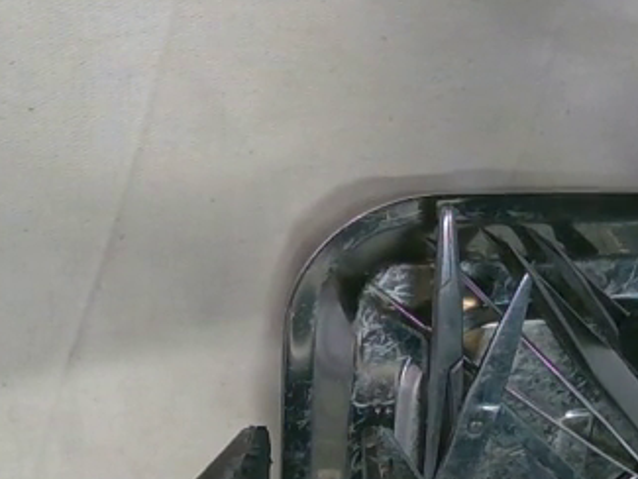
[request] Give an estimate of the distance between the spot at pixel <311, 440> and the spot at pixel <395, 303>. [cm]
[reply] The distance is about 4.4 cm.
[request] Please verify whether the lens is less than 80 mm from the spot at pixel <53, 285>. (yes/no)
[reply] No.
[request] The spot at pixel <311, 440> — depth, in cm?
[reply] It's roughly 20.3 cm from the lens.
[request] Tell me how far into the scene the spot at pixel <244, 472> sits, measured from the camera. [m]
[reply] I'd say 0.115 m.
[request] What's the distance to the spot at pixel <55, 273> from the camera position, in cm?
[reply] It's 17.7 cm away.
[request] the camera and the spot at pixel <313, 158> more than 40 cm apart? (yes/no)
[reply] No.
